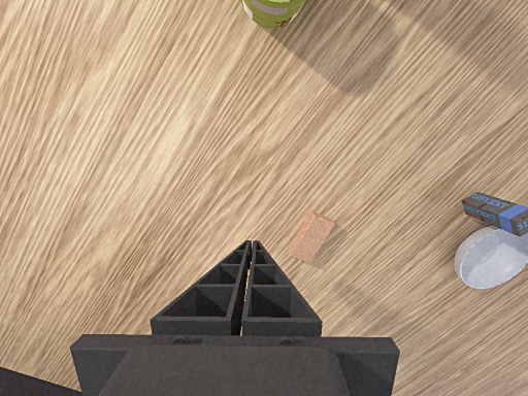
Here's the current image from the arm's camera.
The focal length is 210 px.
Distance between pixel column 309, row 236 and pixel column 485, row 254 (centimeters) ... 22.8 cm
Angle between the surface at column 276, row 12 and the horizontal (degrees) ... 87 degrees
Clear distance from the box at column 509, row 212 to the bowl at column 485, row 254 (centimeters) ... 1.6 cm
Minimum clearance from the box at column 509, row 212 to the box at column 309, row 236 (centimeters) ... 14.6 cm
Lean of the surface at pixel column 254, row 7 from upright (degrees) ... 3 degrees
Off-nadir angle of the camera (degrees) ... 20 degrees
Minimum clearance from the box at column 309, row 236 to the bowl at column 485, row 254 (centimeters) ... 15.2 cm
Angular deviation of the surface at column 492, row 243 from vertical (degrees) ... 90 degrees
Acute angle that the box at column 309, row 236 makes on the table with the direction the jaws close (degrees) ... 65 degrees
